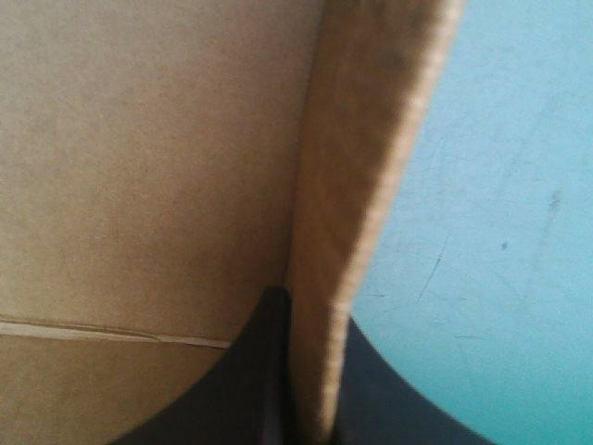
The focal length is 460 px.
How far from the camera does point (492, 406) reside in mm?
259

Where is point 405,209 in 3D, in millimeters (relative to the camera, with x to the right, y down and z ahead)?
(60, 4, 250)

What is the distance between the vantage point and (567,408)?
261 millimetres

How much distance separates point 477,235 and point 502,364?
0.244 feet

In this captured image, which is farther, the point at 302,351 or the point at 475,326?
the point at 475,326

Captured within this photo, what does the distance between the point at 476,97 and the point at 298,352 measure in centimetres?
19.6

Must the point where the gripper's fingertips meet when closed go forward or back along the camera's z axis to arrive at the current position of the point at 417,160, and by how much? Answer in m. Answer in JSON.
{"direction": "forward", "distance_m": 0.126}

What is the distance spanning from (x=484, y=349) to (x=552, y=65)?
0.160m

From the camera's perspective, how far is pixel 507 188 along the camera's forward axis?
9.90 inches

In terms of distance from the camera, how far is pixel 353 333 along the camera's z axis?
96 mm

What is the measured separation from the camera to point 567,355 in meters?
0.259

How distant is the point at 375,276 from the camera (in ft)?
0.823

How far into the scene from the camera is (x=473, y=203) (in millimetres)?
251

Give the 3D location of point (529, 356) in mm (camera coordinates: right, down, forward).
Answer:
(131, 87, 258)

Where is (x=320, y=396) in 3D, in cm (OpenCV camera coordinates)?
(0.5, 3.6, 8.6)

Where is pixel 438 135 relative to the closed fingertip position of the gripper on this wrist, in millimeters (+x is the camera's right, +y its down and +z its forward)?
(76, -67, 126)

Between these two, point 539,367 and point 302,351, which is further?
point 539,367

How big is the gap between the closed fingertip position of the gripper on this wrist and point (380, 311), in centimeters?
14.0

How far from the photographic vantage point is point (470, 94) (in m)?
0.248

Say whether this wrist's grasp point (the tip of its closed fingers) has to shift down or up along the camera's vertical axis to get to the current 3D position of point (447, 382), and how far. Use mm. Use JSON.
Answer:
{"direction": "down", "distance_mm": 69}

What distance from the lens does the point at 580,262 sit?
0.838ft

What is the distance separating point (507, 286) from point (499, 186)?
2.19 inches

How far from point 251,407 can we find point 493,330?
22.5 centimetres

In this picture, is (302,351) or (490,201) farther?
(490,201)

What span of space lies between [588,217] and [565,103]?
6.4 cm
